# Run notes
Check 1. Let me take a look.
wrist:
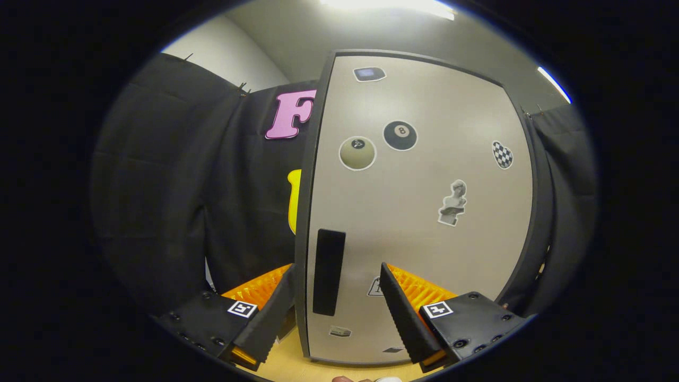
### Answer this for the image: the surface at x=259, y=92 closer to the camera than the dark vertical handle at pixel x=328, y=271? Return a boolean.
false

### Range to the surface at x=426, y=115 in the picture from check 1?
The range from the camera to the surface at x=426, y=115 in the picture from check 1 is 0.194 metres.

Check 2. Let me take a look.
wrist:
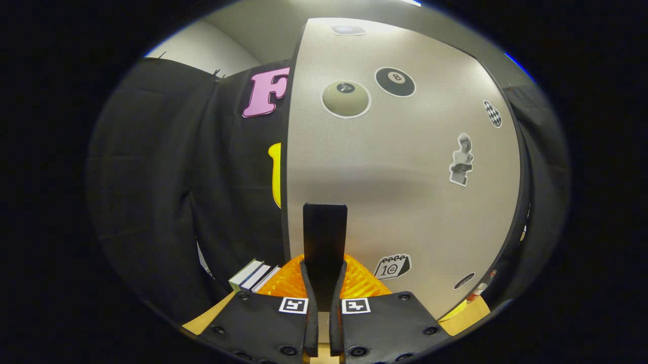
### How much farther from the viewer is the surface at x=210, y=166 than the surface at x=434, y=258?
The depth gap between the surface at x=434, y=258 and the farther surface at x=210, y=166 is 0.478 metres.

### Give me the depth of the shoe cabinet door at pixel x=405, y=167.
The camera is separated from the shoe cabinet door at pixel x=405, y=167 by 0.147 metres.

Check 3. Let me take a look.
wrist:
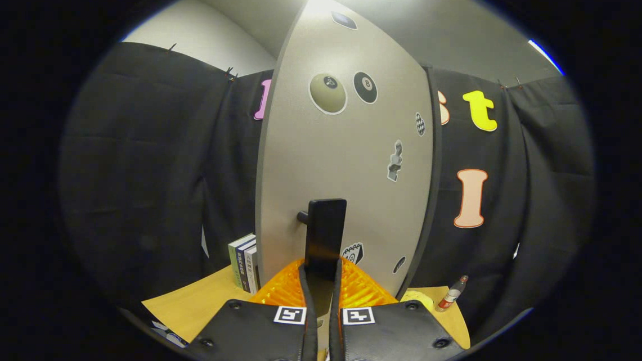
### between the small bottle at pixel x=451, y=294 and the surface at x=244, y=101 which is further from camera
Between the surface at x=244, y=101 and the small bottle at pixel x=451, y=294, the one that lies farther from the camera is the surface at x=244, y=101.

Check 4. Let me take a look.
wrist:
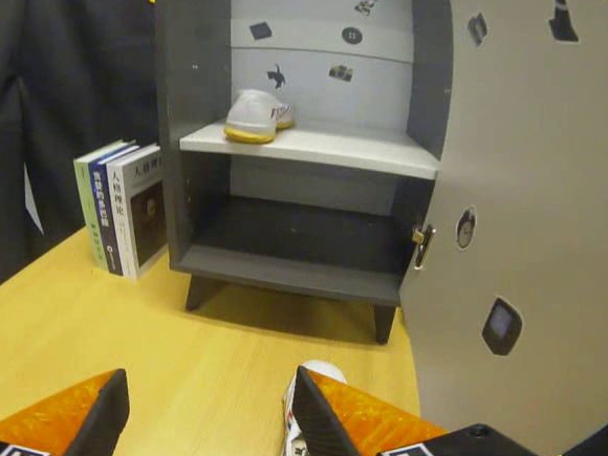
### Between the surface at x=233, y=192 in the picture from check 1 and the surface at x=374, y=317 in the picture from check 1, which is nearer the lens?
Checking the surface at x=374, y=317 in the picture from check 1 against the surface at x=233, y=192 in the picture from check 1, the one with less depth is the surface at x=374, y=317 in the picture from check 1.

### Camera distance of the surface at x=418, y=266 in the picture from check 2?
The surface at x=418, y=266 in the picture from check 2 appears at a camera distance of 0.158 metres.

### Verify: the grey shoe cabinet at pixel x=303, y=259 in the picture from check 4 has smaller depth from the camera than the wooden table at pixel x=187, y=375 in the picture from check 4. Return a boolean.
false

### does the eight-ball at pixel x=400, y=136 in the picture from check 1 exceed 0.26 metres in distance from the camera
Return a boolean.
false

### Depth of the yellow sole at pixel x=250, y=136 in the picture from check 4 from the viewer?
In camera coordinates, the yellow sole at pixel x=250, y=136 in the picture from check 4 has a depth of 0.382 metres.

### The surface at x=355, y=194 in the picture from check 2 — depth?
The surface at x=355, y=194 in the picture from check 2 sits 0.153 metres from the camera.

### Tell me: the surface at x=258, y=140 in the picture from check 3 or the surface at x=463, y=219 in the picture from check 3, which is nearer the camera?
Of the surface at x=258, y=140 in the picture from check 3 and the surface at x=463, y=219 in the picture from check 3, the lower depth value goes to the surface at x=463, y=219 in the picture from check 3.

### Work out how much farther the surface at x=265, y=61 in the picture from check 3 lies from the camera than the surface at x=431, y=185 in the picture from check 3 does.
Along the optical axis, the surface at x=265, y=61 in the picture from check 3 is offset behind the surface at x=431, y=185 in the picture from check 3 by 1.443 metres.

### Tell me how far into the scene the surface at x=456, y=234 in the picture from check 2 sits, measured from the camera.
From where the picture was taken, the surface at x=456, y=234 in the picture from check 2 is about 0.151 metres away.

